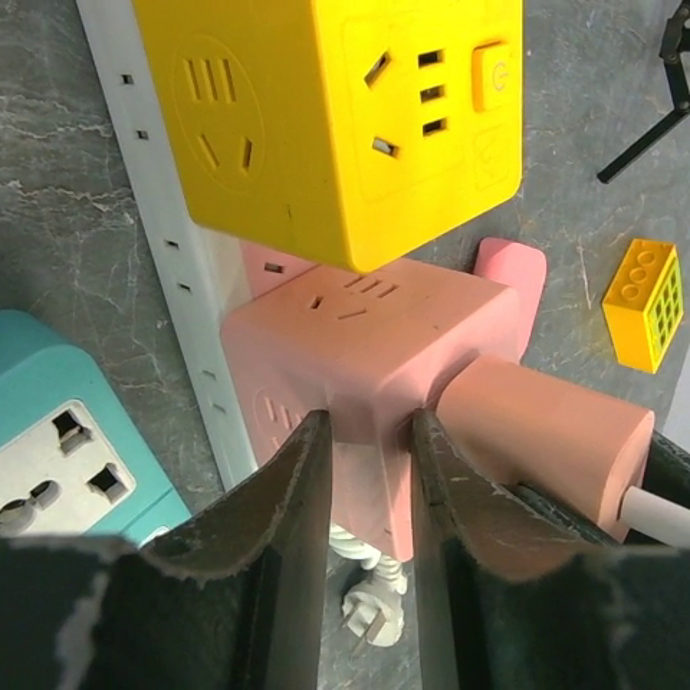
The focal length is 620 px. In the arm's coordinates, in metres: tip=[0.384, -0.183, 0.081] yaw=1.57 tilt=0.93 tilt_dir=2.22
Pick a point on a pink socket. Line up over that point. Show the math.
Pink socket: pixel (374, 338)
Where the gripper would land: (285, 388)
Offset right in the picture ≈ 0.007 m
Offset up in the picture ≈ 0.019 m
Picture right, in the arm's axes = (cos(yaw), sin(yaw)) = (cos(1.57), sin(1.57)) = (0.001, 1.000)
Picture up, in the arm's axes = (-sin(yaw), cos(yaw)) = (-1.000, 0.001)
Move = offset right * picture right + offset up * picture up = 0.007 * (0.001, 1.000) + 0.019 * (-1.000, 0.001) = (-0.019, 0.007) m
Goal = tip + move = (0.384, -0.183) + (-0.019, 0.007) = (0.365, -0.176) m
Length of the move = sqrt((-0.019)^2 + 0.007^2) = 0.02025 m
Lined up before moving (within 0.02 m)? 0.02025 >= 0.02, so no
